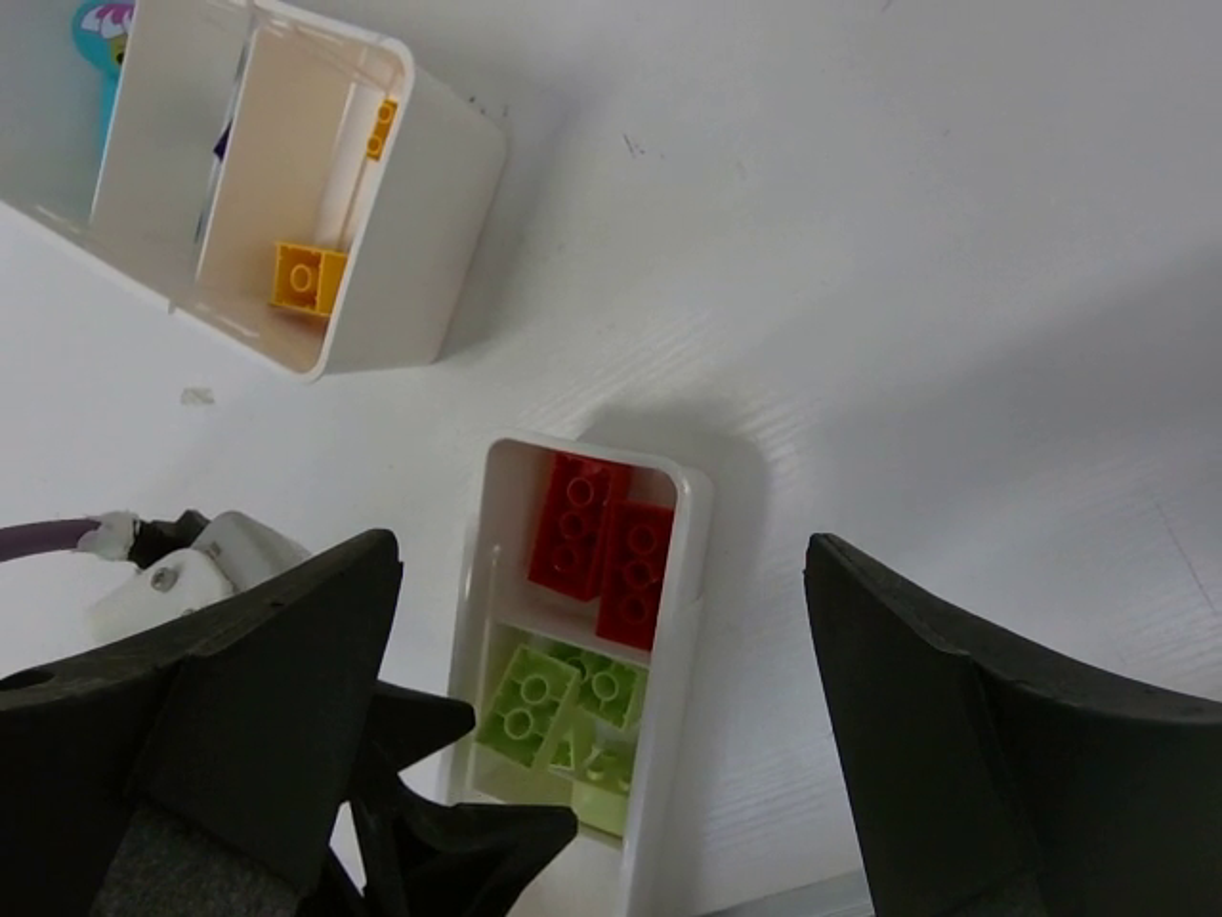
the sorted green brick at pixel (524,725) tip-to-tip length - 2.0 inches
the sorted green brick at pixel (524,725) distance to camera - 13.8 inches
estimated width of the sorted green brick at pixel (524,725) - 1.4 inches
